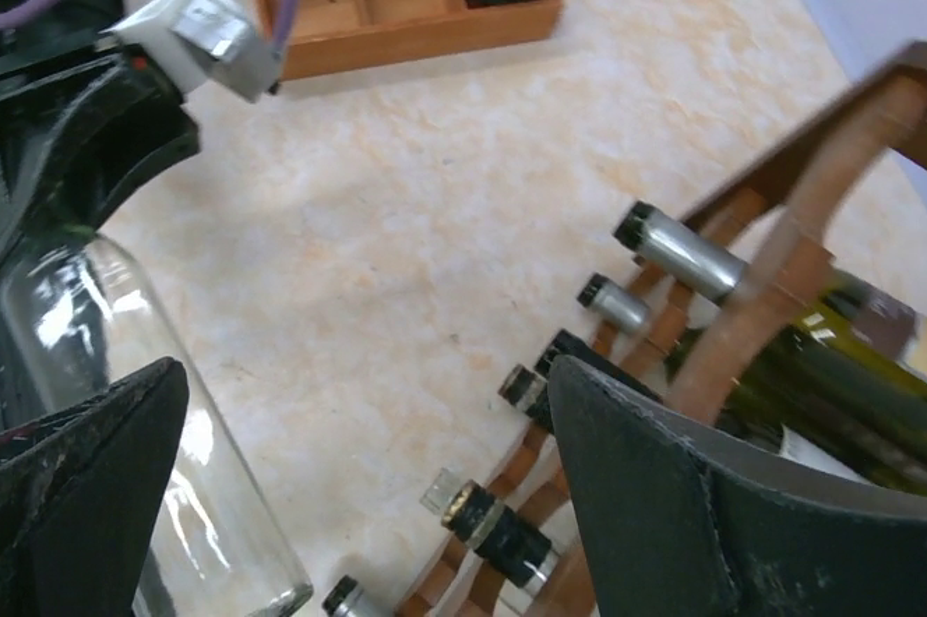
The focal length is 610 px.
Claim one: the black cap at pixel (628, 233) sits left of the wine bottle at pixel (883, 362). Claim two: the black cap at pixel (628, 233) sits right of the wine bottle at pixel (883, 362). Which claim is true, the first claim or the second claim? the first claim
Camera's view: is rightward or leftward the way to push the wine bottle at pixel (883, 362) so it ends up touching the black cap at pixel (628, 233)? leftward
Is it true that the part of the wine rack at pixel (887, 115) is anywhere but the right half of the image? no
